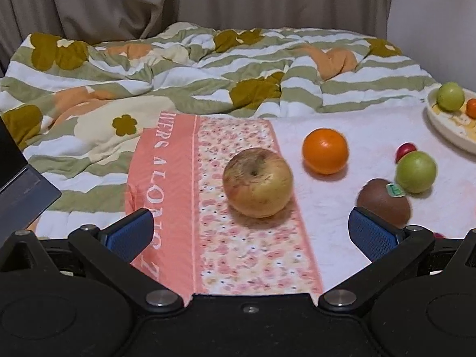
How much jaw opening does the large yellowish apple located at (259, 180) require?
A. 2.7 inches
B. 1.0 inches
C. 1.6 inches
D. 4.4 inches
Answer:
A
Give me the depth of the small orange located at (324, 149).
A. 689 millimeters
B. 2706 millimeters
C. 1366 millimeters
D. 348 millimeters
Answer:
D
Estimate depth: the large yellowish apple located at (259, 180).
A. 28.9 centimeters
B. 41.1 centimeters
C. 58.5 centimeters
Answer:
A
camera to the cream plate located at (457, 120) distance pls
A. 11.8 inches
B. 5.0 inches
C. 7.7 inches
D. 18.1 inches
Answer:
D
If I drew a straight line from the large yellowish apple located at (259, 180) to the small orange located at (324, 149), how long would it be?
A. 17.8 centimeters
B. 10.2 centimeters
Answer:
B
